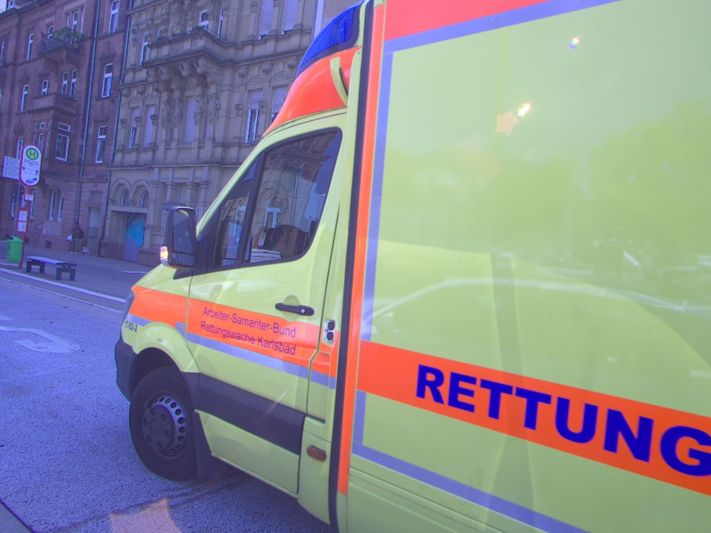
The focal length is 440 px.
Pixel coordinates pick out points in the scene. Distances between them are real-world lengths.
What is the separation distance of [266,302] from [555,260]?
1469 millimetres

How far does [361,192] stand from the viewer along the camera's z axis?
181cm

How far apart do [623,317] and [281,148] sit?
181 centimetres

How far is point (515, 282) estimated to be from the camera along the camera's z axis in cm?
125

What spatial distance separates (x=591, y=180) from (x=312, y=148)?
1205 millimetres

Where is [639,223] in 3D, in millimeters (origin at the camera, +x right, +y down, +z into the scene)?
(862, -127, 1298)

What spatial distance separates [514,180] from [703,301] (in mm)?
683

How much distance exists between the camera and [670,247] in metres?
1.05

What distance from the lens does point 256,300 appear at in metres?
2.29

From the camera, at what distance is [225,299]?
2.43 meters

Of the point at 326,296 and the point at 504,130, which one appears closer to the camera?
the point at 504,130

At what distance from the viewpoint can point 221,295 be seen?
247cm

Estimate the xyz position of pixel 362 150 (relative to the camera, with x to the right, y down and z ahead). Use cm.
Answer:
(3, -44, 172)

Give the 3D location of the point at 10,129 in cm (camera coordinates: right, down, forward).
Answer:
(-2453, -937, 3267)

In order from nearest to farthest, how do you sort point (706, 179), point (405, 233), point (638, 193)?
point (706, 179), point (638, 193), point (405, 233)

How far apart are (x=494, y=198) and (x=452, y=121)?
0.32 meters

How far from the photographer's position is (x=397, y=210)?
5.42 feet

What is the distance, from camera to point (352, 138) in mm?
1904

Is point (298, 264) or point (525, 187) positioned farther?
point (298, 264)

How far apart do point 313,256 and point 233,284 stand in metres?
0.58

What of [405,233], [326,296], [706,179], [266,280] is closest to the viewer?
[706,179]

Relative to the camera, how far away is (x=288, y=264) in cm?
219

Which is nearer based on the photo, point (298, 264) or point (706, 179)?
point (706, 179)
